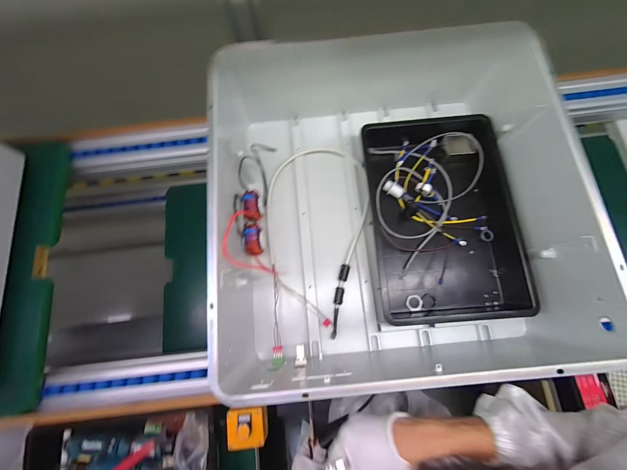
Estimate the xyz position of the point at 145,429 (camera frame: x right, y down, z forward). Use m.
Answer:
(-0.406, 0.469, 0.643)

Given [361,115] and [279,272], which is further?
[361,115]

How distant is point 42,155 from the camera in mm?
743

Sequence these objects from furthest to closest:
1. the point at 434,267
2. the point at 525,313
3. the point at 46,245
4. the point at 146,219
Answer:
the point at 146,219 > the point at 46,245 > the point at 434,267 > the point at 525,313

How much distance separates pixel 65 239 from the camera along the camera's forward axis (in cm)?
122.1

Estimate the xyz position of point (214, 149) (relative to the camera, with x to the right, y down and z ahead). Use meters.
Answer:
(-0.169, -0.145, 0.456)

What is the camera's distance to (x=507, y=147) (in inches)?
22.07

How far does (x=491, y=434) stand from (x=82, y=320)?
1733 millimetres

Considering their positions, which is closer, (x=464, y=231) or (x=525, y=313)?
(x=525, y=313)

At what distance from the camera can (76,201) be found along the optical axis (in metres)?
1.276

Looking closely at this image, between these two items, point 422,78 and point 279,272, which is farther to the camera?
point 422,78

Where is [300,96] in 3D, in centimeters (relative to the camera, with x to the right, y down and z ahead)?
(-3.7, -39.0, 74.8)

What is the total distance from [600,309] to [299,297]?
514mm

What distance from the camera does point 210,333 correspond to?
15.27 inches

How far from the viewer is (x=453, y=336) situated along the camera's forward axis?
1.863 feet

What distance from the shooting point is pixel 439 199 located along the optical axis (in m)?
0.624

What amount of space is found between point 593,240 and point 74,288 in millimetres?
1841

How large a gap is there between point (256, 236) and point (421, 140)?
45.6 centimetres

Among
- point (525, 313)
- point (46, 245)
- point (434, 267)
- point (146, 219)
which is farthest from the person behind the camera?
point (146, 219)

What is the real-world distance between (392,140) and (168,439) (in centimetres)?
88.7

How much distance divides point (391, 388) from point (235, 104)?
24.23 inches

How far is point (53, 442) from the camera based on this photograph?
0.625 meters

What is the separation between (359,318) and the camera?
58.4 cm
